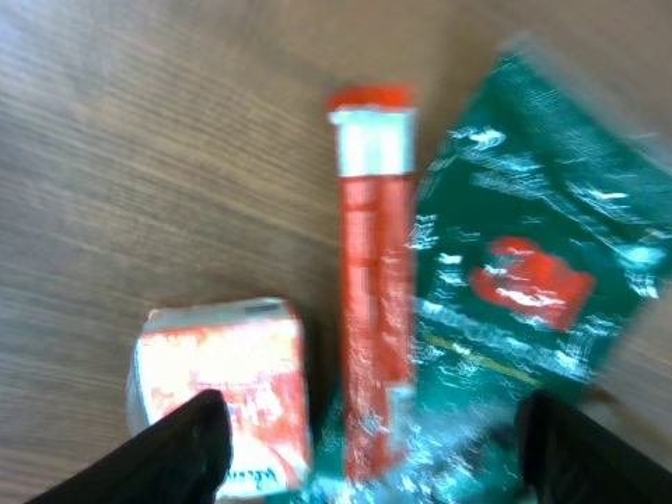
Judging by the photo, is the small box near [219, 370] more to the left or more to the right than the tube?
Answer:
Left
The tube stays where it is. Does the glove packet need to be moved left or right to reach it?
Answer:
Left
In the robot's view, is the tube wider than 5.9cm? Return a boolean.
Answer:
False
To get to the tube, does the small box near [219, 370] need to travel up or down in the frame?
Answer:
Up
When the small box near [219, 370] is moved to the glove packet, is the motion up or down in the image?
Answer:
Up
